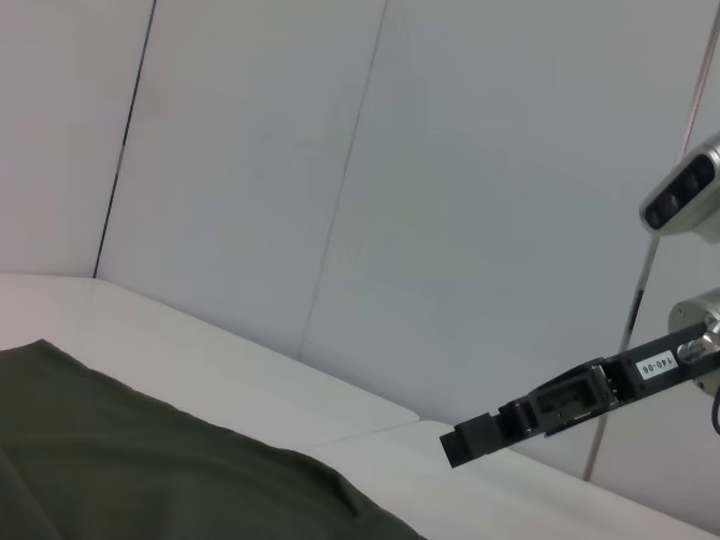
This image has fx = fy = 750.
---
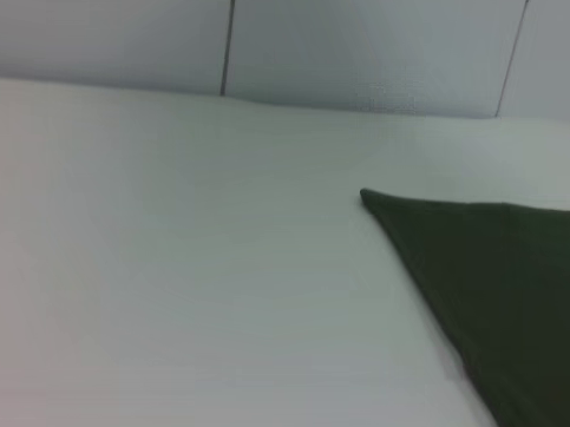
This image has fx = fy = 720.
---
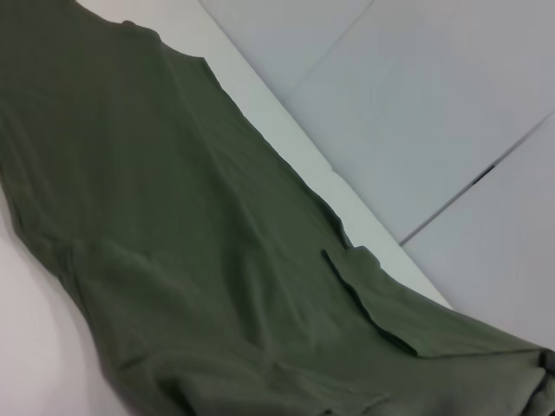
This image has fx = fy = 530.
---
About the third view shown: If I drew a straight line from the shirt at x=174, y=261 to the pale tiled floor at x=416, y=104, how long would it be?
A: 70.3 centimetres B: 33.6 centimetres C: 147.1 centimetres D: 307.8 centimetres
A
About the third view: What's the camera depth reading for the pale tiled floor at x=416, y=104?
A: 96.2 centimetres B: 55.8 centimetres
A
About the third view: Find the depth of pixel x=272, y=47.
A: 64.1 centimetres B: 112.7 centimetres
B
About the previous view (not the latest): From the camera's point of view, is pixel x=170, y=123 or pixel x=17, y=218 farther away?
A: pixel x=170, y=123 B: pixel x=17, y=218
A
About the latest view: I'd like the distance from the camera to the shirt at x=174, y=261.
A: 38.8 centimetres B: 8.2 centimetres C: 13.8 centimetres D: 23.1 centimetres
A
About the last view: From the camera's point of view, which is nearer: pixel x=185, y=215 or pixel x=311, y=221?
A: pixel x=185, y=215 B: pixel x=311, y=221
A
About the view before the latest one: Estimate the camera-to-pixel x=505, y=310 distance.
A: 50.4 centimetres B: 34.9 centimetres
A
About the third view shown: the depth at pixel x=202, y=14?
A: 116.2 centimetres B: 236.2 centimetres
A
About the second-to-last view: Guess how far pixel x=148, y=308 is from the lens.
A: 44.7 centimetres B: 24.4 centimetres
A
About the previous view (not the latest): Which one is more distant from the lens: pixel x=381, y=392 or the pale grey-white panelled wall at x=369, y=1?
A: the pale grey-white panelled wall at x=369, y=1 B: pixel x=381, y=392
A
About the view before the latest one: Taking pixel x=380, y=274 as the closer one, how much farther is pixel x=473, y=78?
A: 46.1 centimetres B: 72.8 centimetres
A
